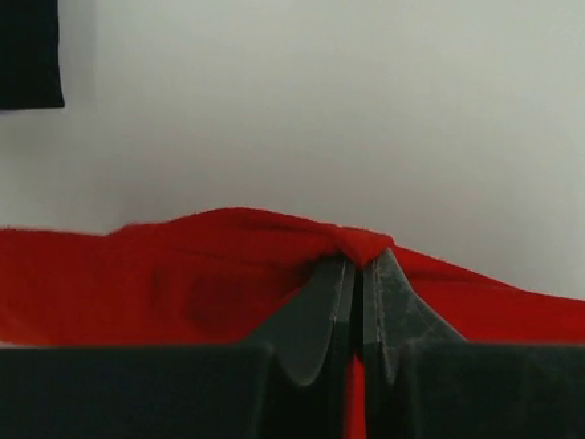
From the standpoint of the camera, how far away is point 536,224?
541mm

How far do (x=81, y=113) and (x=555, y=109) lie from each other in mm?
440

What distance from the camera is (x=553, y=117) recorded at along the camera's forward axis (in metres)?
0.553

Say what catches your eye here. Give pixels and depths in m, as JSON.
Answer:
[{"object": "pinched cloth", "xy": [353, 247], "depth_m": 0.130}]

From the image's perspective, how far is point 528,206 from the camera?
21.23 inches

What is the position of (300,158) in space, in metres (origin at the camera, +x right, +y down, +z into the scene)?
(0.008, -0.051, 0.471)

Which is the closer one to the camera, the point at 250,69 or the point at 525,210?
the point at 250,69

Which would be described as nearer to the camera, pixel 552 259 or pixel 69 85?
pixel 69 85

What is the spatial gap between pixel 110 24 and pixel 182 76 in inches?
2.43

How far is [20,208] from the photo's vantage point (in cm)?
41.1

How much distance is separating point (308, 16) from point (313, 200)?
15.7 cm

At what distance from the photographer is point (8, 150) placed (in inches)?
16.16

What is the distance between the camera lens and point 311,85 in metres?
0.476

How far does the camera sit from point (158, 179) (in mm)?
438

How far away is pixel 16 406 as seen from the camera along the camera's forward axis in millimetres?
35

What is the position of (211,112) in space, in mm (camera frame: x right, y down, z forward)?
(-61, -84, 451)

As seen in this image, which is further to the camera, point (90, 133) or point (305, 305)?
point (90, 133)

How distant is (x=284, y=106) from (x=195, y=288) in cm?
33.4
